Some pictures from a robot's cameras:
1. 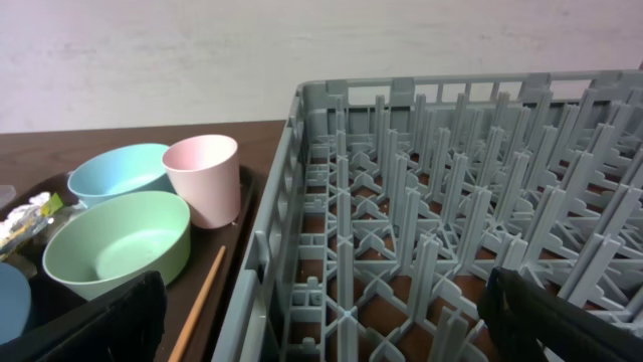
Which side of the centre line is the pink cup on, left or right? Left
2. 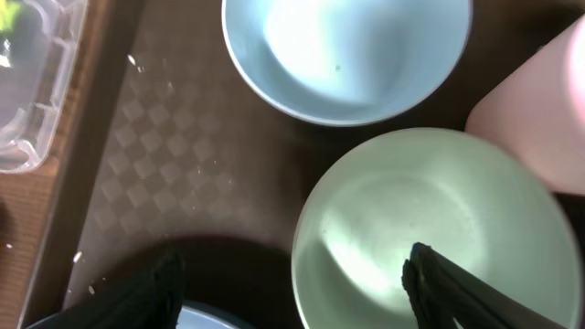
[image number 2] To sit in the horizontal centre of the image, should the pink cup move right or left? Left
